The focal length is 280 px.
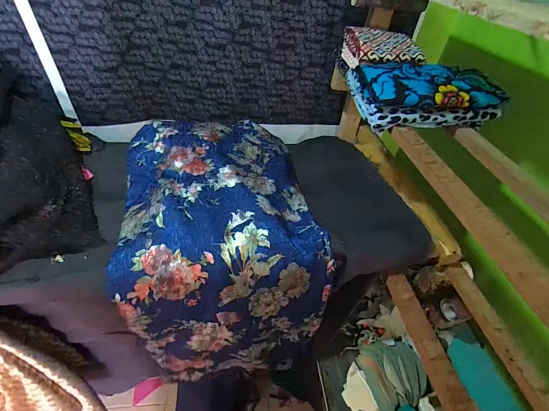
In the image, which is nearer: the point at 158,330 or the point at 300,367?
the point at 158,330

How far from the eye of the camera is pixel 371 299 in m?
0.787

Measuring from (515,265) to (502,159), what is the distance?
27.7cm

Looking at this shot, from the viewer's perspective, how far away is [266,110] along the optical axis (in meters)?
0.966

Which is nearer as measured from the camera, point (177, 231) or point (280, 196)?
point (177, 231)

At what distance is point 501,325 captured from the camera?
0.529 m

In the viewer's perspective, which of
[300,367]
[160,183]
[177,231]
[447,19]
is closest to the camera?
[177,231]

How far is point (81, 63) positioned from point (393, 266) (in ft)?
3.172

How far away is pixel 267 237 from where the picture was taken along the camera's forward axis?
553mm

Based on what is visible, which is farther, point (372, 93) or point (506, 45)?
point (506, 45)

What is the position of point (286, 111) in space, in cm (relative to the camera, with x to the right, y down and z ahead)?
(4.3, -33.0, 98.2)

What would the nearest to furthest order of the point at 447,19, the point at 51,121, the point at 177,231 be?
the point at 177,231, the point at 51,121, the point at 447,19

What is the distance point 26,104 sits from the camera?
666mm

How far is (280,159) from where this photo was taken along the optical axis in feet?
2.485

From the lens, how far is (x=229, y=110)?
3.103 ft

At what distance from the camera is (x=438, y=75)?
1.929 ft

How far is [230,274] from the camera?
51.3 centimetres

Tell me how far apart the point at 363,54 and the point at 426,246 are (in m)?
0.462

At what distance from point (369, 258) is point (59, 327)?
718 millimetres

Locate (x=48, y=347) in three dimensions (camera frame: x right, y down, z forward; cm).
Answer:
(-53.3, 33.6, 66.7)

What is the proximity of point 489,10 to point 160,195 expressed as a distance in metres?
0.615

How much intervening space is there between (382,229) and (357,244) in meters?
0.068

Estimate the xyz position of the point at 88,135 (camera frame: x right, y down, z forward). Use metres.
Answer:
(-0.523, -0.197, 0.790)
